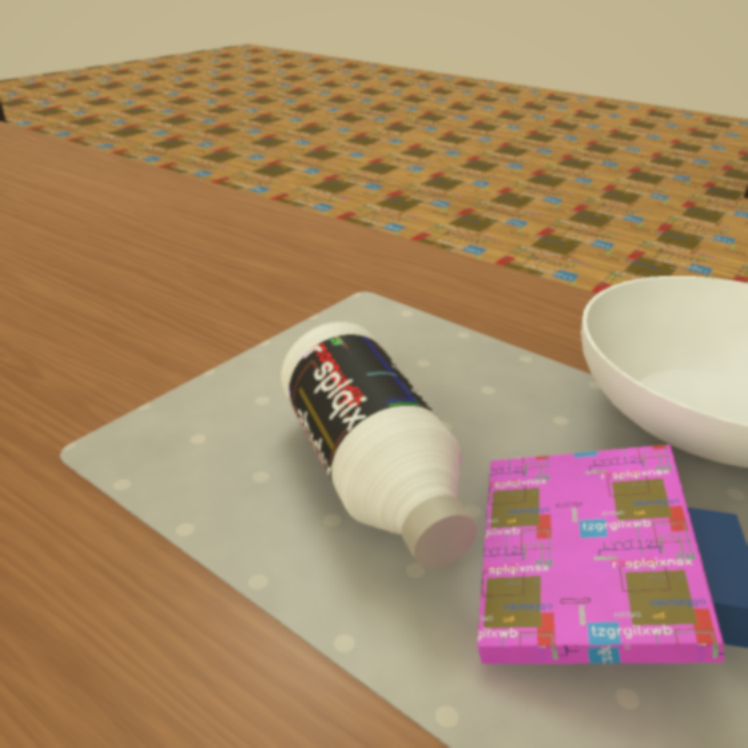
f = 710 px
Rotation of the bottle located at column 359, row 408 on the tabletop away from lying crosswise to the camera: 68 deg
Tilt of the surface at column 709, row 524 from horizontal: 0 deg
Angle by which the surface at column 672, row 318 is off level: 53 deg
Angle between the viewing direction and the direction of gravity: 57 deg
